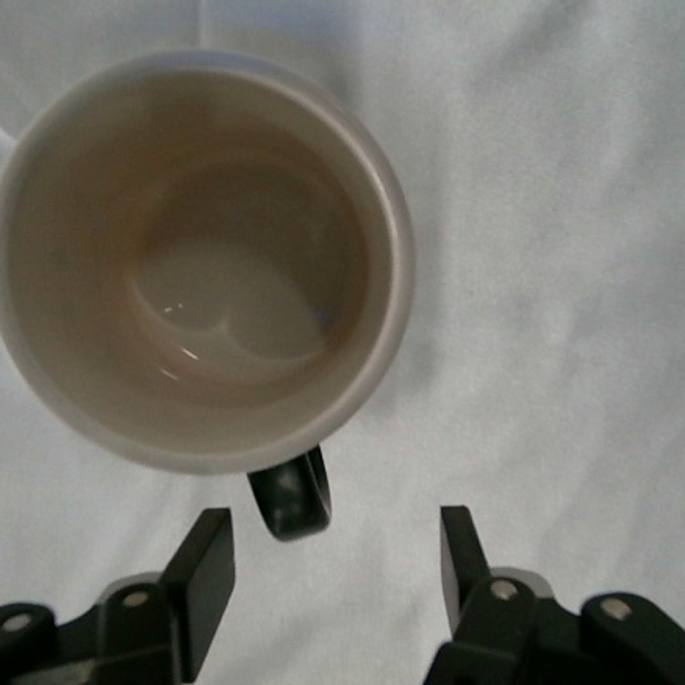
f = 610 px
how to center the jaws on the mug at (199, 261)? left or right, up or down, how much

50 mm to the left and 71 mm up.

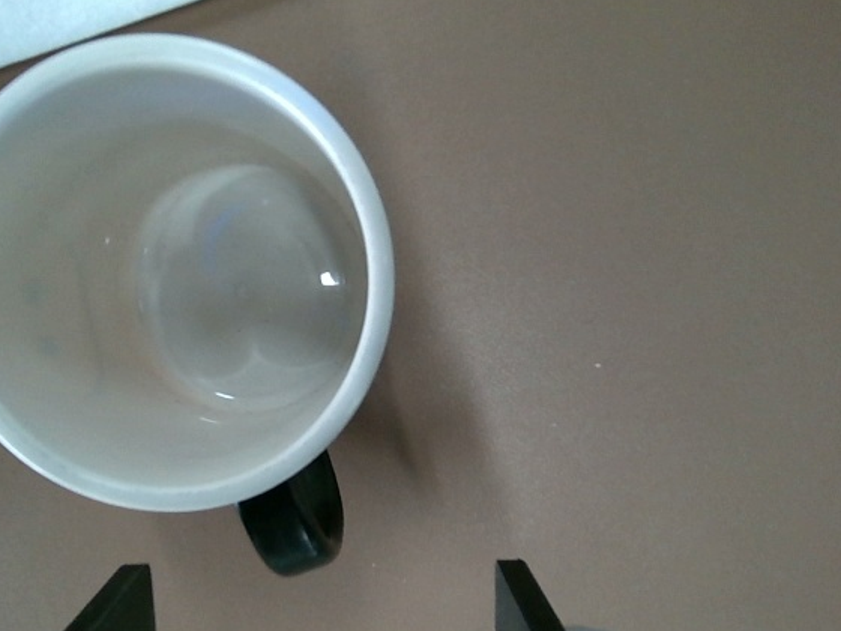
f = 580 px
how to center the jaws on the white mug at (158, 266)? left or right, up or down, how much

60 mm to the left and 87 mm up.

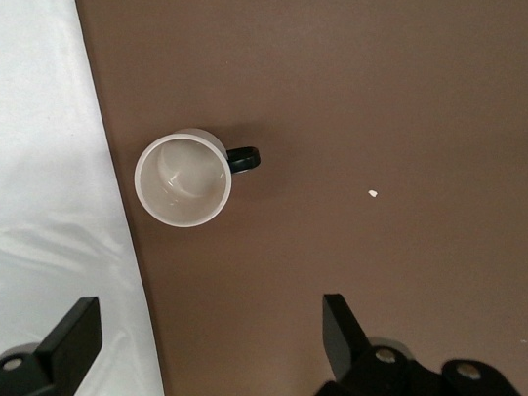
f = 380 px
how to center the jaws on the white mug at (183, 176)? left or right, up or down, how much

51 mm to the left and 10 mm up.

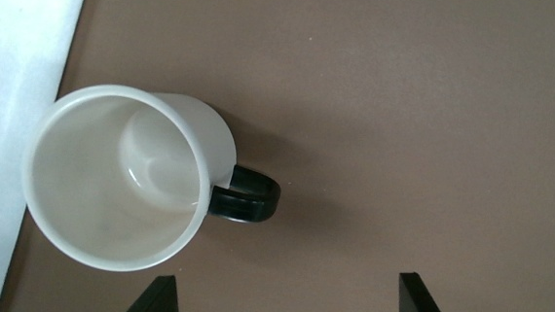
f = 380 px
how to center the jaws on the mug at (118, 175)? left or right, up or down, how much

127 mm to the left and 24 mm up.

